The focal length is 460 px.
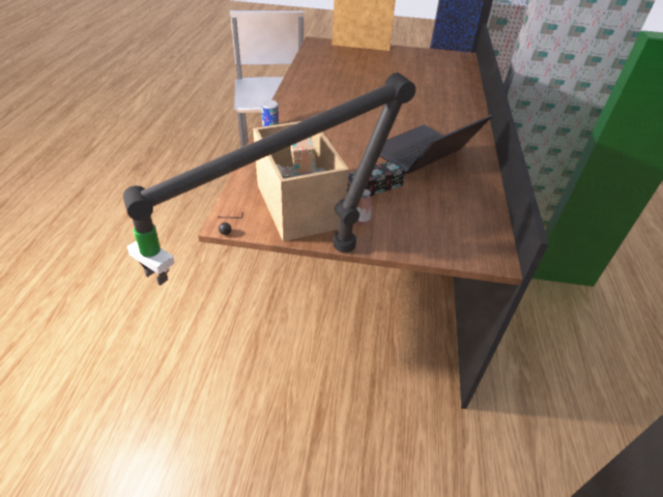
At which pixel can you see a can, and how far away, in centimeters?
(269, 113), 178.1 centimeters

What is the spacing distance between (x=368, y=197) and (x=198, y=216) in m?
1.49

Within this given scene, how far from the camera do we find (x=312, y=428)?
175.9 centimetres

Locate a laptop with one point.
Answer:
[421, 138]

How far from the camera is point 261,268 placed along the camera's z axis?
2351 mm

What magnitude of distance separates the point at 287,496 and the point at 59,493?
2.511 ft

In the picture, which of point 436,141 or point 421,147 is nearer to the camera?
point 436,141

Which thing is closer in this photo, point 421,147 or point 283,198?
point 283,198

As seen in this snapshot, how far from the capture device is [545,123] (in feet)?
7.37

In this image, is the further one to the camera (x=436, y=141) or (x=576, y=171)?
(x=576, y=171)

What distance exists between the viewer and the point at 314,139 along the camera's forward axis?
4.968 ft

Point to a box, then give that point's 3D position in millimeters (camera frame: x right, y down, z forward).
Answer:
(304, 156), at (-80, -267, 1347)

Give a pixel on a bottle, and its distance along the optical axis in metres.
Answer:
[365, 208], 1.427 metres

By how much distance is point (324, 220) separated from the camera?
1408 mm

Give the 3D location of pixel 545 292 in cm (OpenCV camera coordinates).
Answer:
(106.9, 22.0, 231.4)

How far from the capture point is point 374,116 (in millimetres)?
2001

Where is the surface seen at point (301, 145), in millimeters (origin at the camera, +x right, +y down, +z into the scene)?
(-87, -302, 1358)

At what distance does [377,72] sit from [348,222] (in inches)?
52.31

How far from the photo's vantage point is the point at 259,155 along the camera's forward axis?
1.03 metres

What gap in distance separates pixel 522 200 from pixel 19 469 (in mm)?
1915

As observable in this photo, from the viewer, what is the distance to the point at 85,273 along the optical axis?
2.28 m
